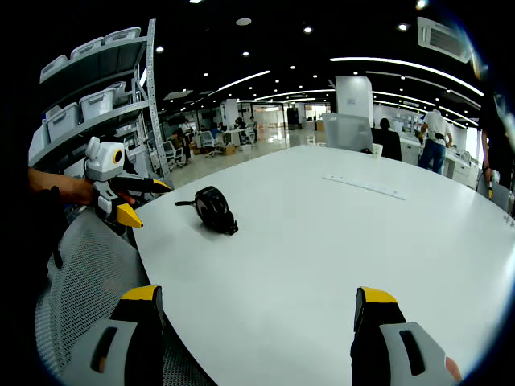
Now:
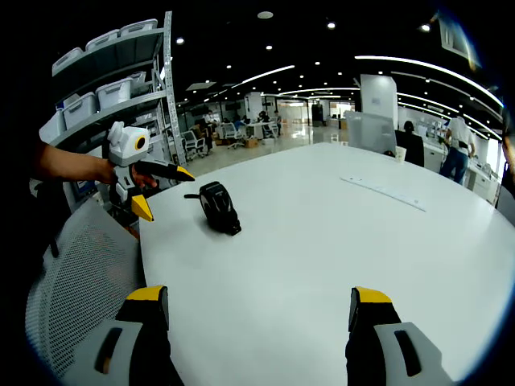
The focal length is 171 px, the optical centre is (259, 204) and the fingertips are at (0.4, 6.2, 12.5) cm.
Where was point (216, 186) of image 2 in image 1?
[212, 191]
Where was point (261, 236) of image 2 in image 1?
[257, 234]
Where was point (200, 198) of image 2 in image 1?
[196, 202]
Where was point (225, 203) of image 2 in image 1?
[222, 205]
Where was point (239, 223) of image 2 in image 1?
[236, 223]
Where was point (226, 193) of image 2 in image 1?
[222, 196]
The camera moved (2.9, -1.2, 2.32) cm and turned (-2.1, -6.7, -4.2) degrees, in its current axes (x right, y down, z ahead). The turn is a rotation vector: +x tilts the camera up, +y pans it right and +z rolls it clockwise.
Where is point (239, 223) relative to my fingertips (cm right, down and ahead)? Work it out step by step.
Match in image 1: (236, 223)
Lens distortion: small
With the camera's turn undone = (236, 223) rotated by (2.1, 6.7, 4.2) degrees = (255, 216)
Shift in x = 255 - 239 = 16 px
Pixels from centre = 255 - 259 = -4 px
Depth = (focal length × move right - pixels from centre × move ahead) / shift = (171 × 2.9 - (-4) × 2.32) / 16 = (495.9 - (-9.28)) / 16 = 505.18 / 16 = 31.6 cm
Right of the camera = (x - centre x) × depth / focal length = (239 - 259) × 31.6 / 171 = -3.7 cm
Down from the camera = (y - centre y) × depth / focal length = (223 - 204) × 31.6 / 171 = 3.5 cm
Offset = (right, down, depth) - fingertips = (-3.7, 3.5, 31.6) - (0.4, 6.2, 12.5) = (-4.1, -2.7, 19.1) cm
If I closed now, would that point be between the fingertips? no
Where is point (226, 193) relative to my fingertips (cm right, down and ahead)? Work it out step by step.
Match in image 1: (222, 196)
Lens distortion: small
With the camera's turn undone = (222, 196) rotated by (2.1, 6.7, 4.2) degrees = (243, 188)
Shift in x = 243 - 226 = 17 px
Pixels from centre = 243 - 259 = -16 px
Depth = (focal length × move right - pixels from centre × move ahead) / shift = (171 × 2.9 - (-16) × 2.32) / 17 = (495.9 - (-37.12)) / 17 = 533.02 / 17 = 31.4 cm
Right of the camera ≈ -6.2 cm
Down from the camera ≈ -2.1 cm
Offset = (right, down, depth) - fingertips = (-6.2, -2.1, 31.4) - (0.4, 6.2, 12.5) = (-6.6, -8.3, 18.9) cm
If I closed now, would that point be between the fingertips? no
